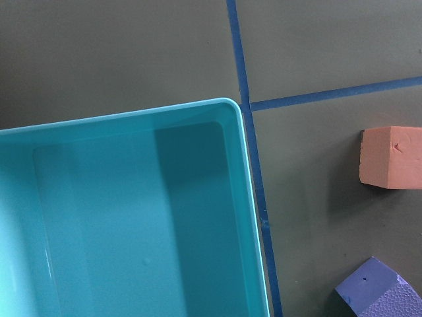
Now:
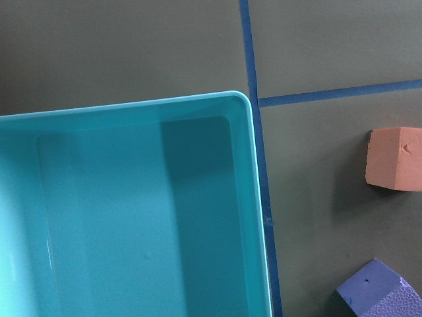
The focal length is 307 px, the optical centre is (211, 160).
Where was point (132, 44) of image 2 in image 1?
[124, 54]
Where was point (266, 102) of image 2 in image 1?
[257, 105]
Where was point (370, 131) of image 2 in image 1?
[362, 131]
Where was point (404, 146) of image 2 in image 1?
[395, 145]
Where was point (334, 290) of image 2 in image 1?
[333, 290]
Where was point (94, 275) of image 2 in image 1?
[94, 284]
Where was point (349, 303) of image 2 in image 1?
[348, 302]
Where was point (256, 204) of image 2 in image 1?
[250, 208]
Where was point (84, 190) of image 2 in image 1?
[82, 200]
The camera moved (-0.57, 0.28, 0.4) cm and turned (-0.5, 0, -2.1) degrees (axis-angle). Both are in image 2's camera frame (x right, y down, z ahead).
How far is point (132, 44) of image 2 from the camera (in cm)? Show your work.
Match in image 1: (124, 54)
Lens distortion: small
Without the rotation = (124, 54) rotated by (0.5, 0, 2.1) degrees = (128, 48)
Shift in x = 128 - 132 = -4 px, too small to triangulate
Depth by eye ≈ 34.3 cm
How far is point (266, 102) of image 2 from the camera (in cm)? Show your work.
Match in image 1: (257, 105)
Lens distortion: small
Without the rotation = (257, 105) rotated by (0.5, 0, 2.1) degrees = (259, 104)
Shift in x = 259 - 266 = -7 px, too small to triangulate
Depth by eye ≈ 34.9 cm
